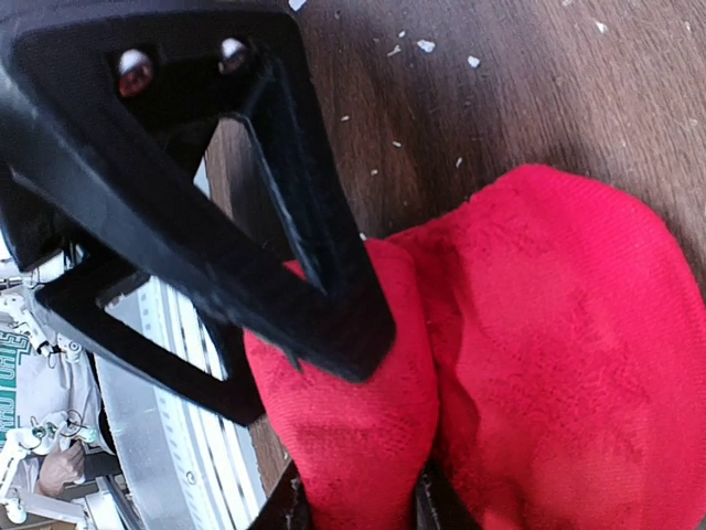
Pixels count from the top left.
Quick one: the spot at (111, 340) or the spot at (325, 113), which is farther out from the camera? spot at (325, 113)
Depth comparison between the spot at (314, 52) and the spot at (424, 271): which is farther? spot at (314, 52)
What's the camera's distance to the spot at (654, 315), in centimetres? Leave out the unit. 4.9
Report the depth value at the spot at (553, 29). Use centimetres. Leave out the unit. 6.3
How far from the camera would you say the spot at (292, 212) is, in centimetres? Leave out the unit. 7.3
